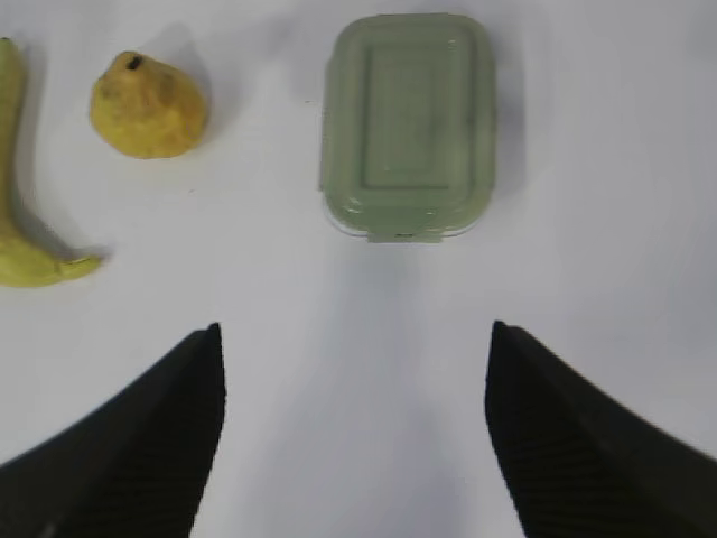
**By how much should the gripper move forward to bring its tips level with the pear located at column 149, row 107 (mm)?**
255 mm

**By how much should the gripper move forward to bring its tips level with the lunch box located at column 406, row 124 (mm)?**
235 mm

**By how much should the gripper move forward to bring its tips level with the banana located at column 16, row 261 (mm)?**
233 mm

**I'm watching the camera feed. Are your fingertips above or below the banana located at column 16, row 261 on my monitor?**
below

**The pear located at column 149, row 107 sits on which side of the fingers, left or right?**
left

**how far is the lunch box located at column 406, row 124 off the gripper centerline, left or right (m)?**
0.035 m right

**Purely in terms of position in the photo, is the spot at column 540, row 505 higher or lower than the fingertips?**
lower

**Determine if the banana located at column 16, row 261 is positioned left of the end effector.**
yes

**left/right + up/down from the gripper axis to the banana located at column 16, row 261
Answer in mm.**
218 mm left / 85 mm down

